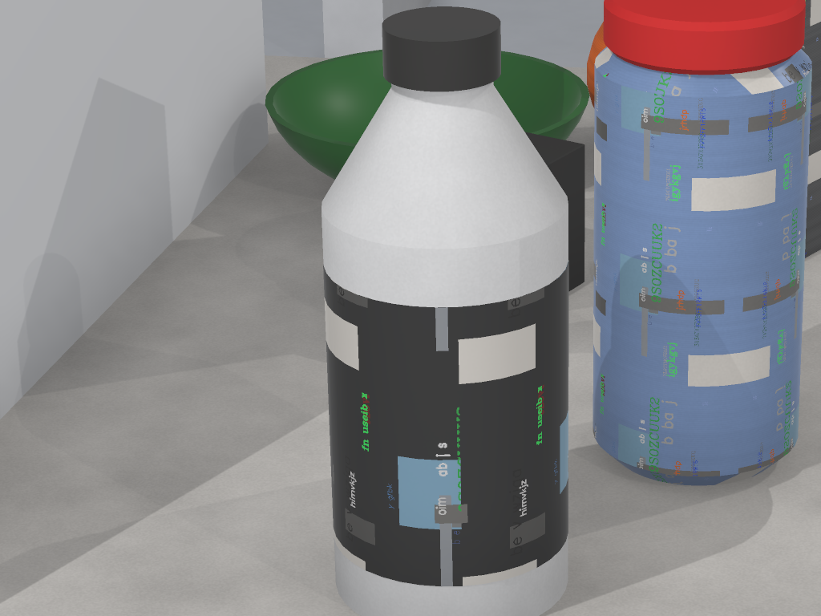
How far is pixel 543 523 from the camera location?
27.71 inches

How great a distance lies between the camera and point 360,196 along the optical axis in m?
0.672

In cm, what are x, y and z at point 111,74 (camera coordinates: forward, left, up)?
(89.7, 10.1, 7.8)

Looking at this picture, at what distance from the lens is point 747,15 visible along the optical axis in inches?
28.68

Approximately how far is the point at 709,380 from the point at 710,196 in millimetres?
56

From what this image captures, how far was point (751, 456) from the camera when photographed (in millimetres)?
774

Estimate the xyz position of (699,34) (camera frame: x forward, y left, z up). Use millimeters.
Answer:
(723, -78, 74)

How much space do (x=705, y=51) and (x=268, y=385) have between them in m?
0.202

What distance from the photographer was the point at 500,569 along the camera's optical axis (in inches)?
27.53

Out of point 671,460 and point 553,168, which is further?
point 553,168

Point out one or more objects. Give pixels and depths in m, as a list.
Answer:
- jar (700, 235): 0.743 m

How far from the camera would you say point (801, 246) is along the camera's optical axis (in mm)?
764

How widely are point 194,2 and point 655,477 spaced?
0.289 meters

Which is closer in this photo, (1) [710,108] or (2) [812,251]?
(1) [710,108]

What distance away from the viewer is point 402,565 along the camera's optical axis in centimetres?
69.9

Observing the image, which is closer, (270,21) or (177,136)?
(177,136)

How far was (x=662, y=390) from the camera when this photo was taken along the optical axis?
765mm

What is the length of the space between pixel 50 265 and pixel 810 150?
0.872ft
